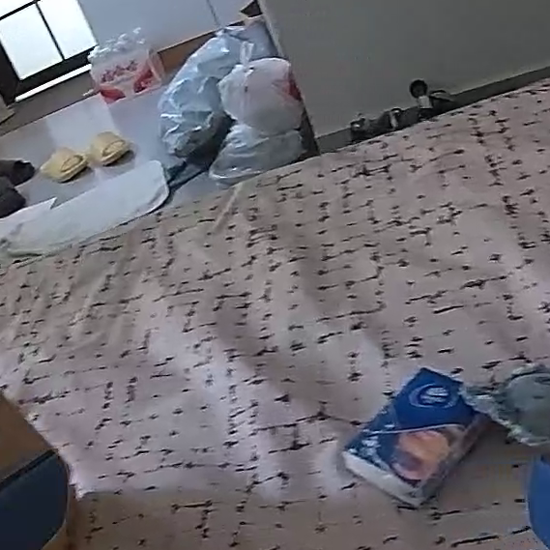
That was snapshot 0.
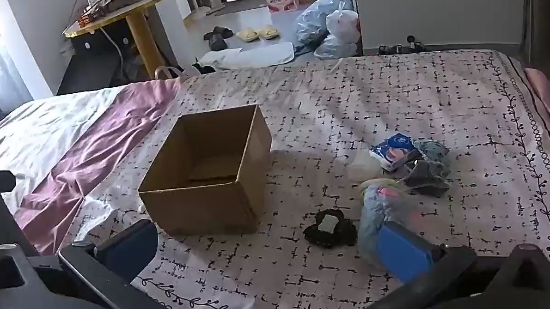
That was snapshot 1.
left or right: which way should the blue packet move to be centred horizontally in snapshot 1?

left

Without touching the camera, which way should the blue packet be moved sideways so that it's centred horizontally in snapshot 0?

left

